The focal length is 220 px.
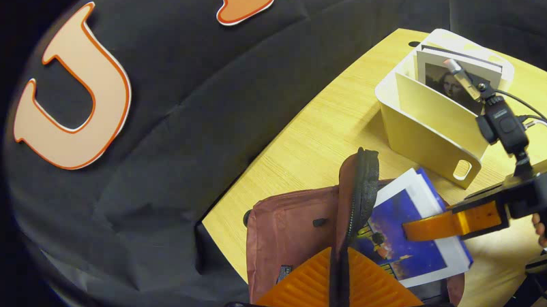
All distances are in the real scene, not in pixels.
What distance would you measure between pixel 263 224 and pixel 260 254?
0.221 ft

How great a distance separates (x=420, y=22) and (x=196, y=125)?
3.772 feet

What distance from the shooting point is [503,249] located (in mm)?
204

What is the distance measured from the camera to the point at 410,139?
1.177 ft

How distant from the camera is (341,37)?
0.538 m

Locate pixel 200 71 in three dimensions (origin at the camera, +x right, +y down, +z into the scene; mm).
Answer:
(-144, -170, 367)

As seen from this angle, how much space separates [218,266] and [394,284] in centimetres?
57.2

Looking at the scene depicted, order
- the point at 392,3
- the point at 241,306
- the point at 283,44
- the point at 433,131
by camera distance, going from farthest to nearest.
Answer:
the point at 392,3 > the point at 283,44 > the point at 433,131 > the point at 241,306

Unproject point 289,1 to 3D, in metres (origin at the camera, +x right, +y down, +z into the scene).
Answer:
(0.004, -0.356, 0.348)

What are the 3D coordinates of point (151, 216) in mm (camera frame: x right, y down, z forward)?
(-306, 158, 449)

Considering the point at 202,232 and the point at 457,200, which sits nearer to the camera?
the point at 457,200

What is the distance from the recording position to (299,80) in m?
0.551

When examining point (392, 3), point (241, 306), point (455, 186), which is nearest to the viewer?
point (241, 306)

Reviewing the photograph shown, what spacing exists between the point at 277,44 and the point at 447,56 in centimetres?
34.3

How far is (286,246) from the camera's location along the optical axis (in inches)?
14.45

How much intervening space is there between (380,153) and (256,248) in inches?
14.58

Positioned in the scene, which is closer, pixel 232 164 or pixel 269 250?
pixel 269 250

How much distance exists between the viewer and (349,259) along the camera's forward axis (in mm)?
112

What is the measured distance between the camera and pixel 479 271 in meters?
0.216

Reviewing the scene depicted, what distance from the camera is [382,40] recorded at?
0.703m

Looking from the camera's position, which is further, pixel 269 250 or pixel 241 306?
pixel 269 250

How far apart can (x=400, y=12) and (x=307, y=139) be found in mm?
768

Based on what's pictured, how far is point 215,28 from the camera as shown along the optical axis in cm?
32.6
